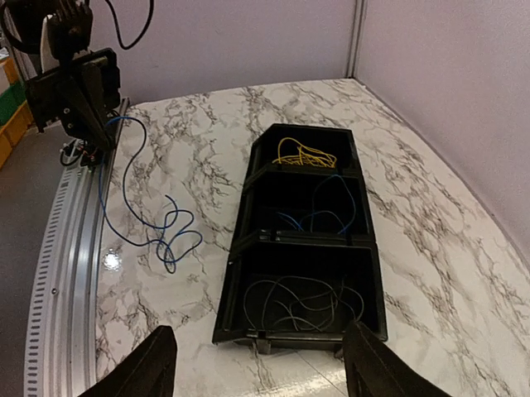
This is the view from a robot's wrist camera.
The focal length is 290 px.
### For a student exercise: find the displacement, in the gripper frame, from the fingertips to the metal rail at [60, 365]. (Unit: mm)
left by 263 mm; down by 232 mm; forward by 83 mm

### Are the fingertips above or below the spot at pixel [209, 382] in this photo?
above

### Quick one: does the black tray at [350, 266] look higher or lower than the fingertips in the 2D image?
higher

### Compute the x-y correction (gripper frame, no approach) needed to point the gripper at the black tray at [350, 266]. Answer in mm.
right by 115 mm; down by 138 mm

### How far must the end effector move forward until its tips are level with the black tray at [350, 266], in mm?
about 202 mm

